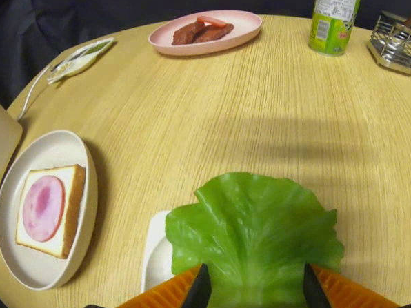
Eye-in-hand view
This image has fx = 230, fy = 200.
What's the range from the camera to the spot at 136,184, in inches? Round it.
8

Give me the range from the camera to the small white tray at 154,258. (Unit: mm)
162

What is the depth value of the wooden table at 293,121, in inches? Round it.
9

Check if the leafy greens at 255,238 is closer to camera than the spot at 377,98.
Yes.

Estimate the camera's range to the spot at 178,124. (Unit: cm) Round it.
25

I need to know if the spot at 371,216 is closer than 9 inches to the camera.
Yes.

